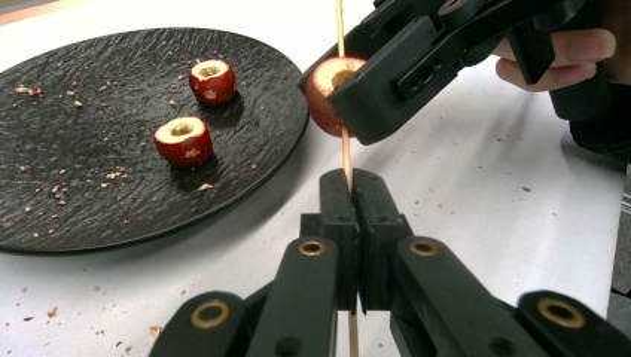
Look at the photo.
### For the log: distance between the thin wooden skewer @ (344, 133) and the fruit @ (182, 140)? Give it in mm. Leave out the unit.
97

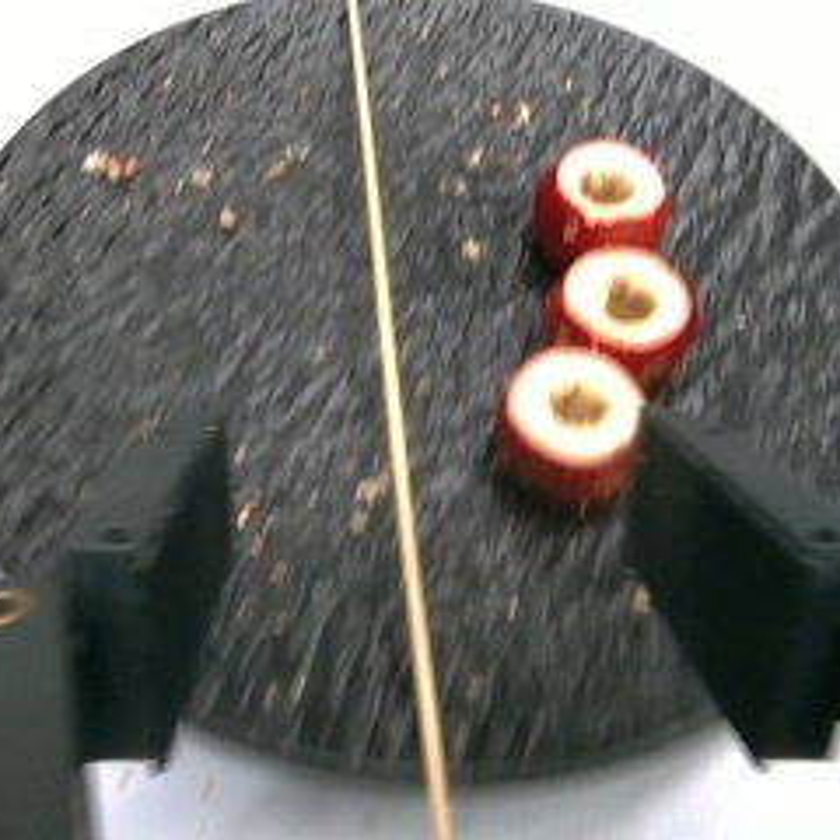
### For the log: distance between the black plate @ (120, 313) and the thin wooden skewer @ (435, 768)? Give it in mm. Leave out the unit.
113

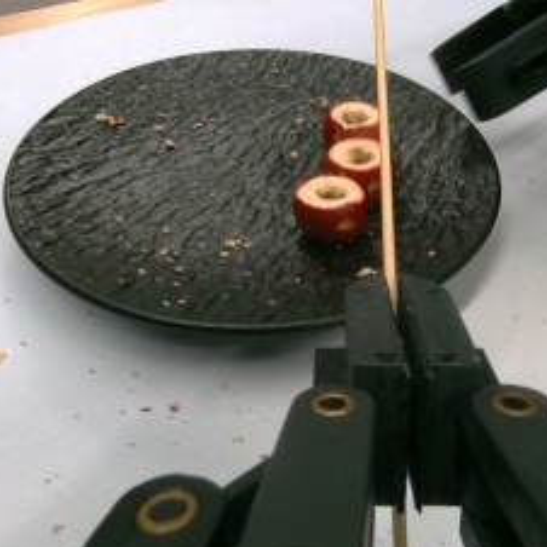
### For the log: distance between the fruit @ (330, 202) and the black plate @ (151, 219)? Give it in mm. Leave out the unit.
74

